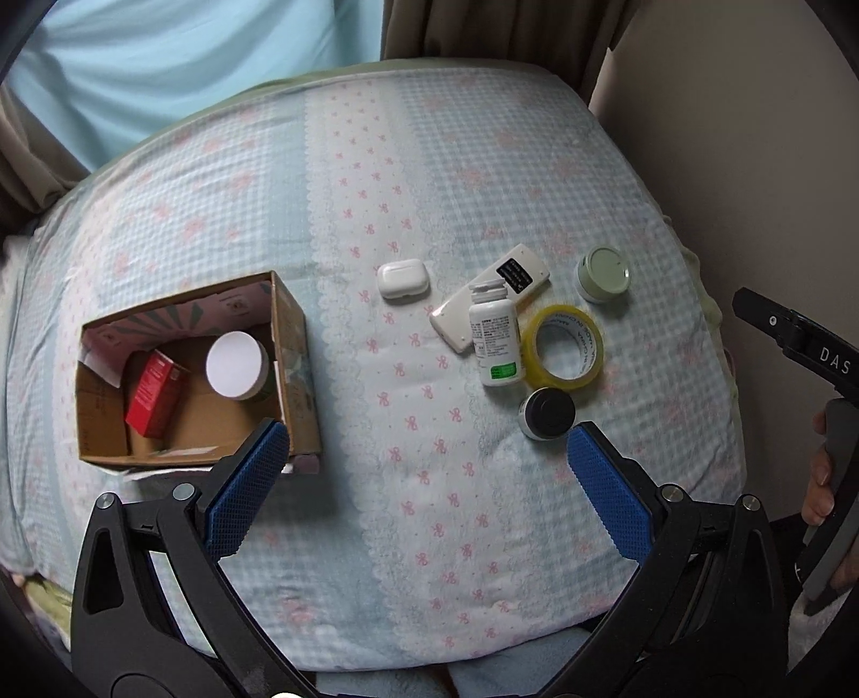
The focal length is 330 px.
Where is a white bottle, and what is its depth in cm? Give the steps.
Location: (493, 321)
Endpoints: (486, 281), (505, 385)
Size in pixels = √((505 − 486)² + (385 − 281)²) = 106 px
Real size ≈ 10.5 cm
Depth = focal length × real size / size in pixels = 330 × 10.5 / 106 = 32.7 cm
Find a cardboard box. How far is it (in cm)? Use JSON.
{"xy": [207, 427], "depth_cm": 31.6}
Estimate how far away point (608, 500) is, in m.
0.078
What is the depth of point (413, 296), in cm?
38.8
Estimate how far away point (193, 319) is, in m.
0.302
